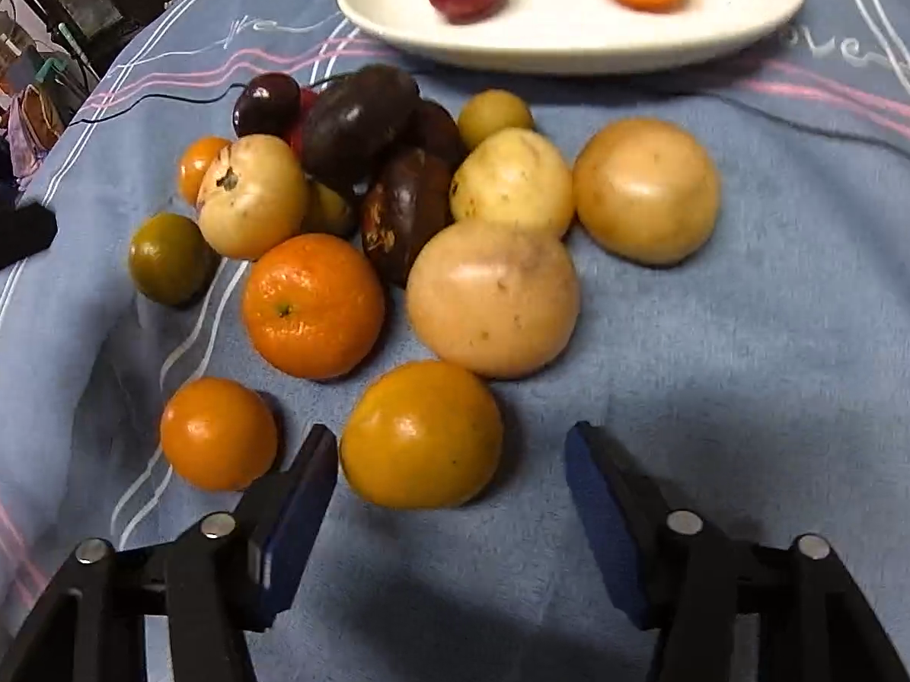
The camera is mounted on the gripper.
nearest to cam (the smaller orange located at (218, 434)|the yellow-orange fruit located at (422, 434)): yellow-orange fruit
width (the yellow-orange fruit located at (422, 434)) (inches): 1.5
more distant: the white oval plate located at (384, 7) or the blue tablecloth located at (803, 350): white oval plate
